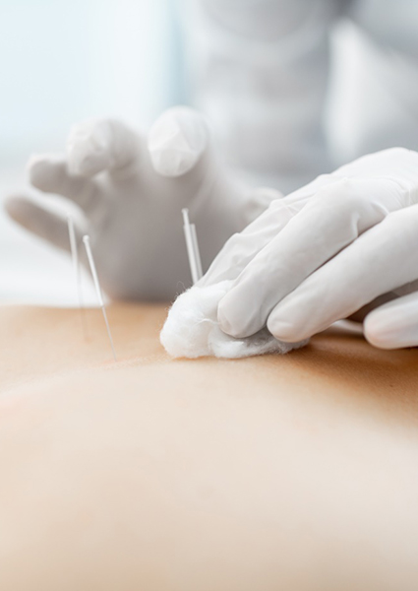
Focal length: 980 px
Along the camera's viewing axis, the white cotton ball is 12.9in out.
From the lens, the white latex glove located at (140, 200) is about 17.2in away.
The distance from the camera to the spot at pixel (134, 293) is 18.3in.
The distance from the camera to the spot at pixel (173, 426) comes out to 11.2in.
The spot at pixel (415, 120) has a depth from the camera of 23.7in.
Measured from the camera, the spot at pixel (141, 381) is 12.0in away.
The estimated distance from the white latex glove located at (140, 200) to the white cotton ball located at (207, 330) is 5.0in.
